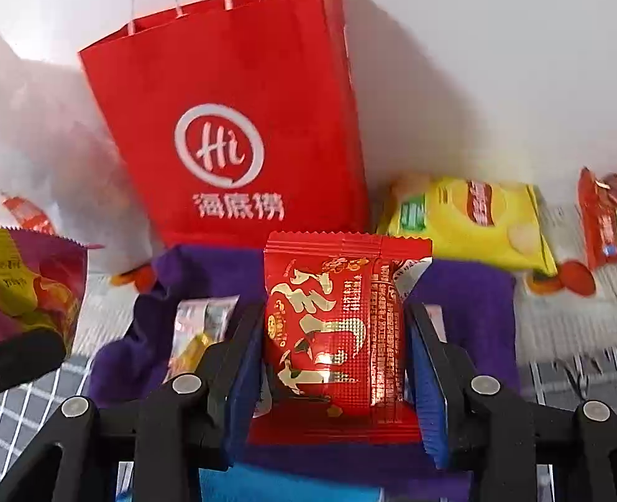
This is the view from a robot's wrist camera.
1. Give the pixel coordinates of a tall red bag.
(229, 115)
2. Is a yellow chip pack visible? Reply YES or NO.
YES
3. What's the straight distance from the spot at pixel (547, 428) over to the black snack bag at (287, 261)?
No black snack bag in view, so I can't say.
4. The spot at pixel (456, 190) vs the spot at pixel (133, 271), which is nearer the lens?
The spot at pixel (456, 190)
